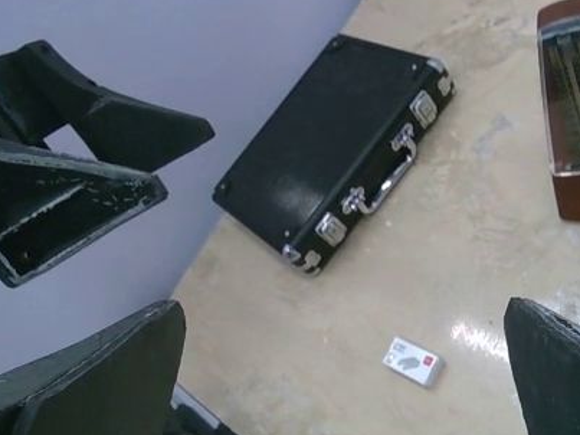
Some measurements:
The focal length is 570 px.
true width of the black case at <337, 144> (cm): 29
lens-to-black case at <337, 144> distance (cm): 69
the small white box at <410, 360>–the black case at <337, 144> distance (cm): 28
